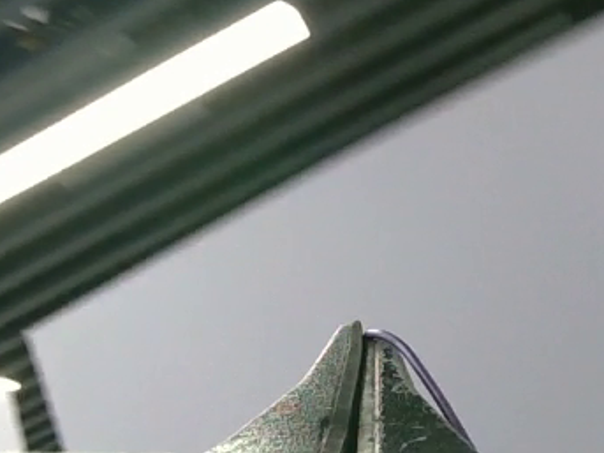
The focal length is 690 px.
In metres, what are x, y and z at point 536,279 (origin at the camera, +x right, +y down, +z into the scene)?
(0.222, 0.050, 0.632)

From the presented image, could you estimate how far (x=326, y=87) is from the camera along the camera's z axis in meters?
3.066

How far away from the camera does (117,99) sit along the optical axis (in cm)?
292.9

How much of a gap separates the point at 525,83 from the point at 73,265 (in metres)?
3.109

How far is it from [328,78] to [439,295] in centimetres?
248.0

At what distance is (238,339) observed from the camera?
71.8 cm

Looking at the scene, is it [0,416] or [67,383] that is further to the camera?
[0,416]

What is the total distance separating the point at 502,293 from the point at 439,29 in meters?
2.532

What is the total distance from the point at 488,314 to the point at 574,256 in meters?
0.099

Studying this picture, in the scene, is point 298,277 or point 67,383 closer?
point 298,277

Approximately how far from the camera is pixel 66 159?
308.7 cm

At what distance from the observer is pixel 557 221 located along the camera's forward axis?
638mm

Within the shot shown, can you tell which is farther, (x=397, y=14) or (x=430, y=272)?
(x=397, y=14)

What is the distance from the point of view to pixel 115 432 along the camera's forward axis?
28.92 inches

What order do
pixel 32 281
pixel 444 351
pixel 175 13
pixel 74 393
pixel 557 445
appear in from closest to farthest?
pixel 557 445 < pixel 444 351 < pixel 74 393 < pixel 175 13 < pixel 32 281

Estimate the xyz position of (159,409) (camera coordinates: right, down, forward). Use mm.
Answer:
(-145, 189, 725)

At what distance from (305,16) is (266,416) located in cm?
283.5

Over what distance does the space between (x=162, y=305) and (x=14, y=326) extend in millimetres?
3159

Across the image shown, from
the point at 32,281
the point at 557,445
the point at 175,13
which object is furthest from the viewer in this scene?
the point at 32,281

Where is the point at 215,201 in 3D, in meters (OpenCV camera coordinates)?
(-0.394, -0.112, 3.335)

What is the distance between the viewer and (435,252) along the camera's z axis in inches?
26.47

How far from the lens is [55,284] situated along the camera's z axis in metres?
3.527

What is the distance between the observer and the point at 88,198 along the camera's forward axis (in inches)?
128.26
